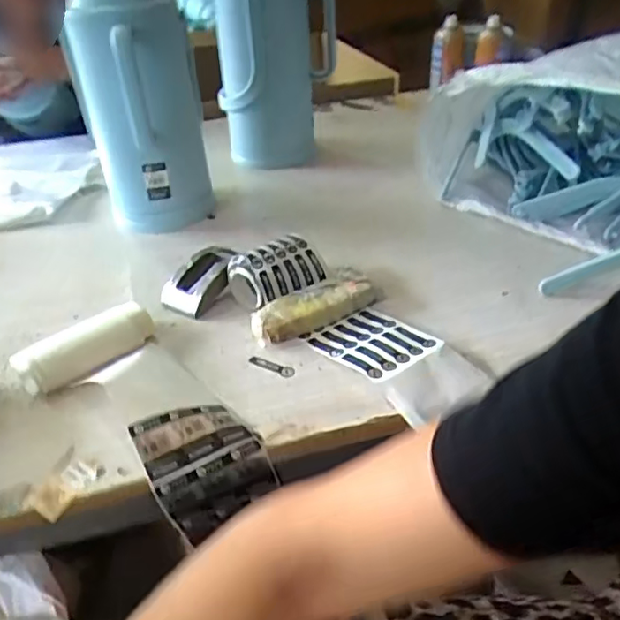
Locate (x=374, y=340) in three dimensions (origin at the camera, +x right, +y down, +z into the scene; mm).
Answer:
(68, 32, 622)

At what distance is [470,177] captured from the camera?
37.24 inches

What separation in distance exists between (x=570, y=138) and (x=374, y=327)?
0.522 meters

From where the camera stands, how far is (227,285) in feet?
2.326

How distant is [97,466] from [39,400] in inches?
4.61

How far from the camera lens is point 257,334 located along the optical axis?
65.5cm

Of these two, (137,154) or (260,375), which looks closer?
(260,375)

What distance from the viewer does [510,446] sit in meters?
0.269

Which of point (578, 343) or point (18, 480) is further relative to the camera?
point (18, 480)

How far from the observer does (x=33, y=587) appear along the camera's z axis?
755 mm

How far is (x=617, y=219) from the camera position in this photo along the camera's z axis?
78.4cm

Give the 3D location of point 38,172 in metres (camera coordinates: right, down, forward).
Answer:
(-0.511, -0.259, 1.119)

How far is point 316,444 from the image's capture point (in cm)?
53.7

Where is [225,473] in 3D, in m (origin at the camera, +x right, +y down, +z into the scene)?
(-0.073, 0.142, 0.515)

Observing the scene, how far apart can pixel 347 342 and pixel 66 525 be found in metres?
0.314

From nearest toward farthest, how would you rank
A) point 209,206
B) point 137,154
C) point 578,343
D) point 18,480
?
1. point 578,343
2. point 18,480
3. point 137,154
4. point 209,206

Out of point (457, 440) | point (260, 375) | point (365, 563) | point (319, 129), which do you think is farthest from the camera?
point (319, 129)

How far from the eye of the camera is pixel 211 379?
1.992 feet

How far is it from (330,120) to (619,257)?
0.705 metres

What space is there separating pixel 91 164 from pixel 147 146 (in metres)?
0.318

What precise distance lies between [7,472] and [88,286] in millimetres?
337

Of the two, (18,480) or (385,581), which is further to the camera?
(18,480)

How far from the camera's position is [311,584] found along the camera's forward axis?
12.71 inches
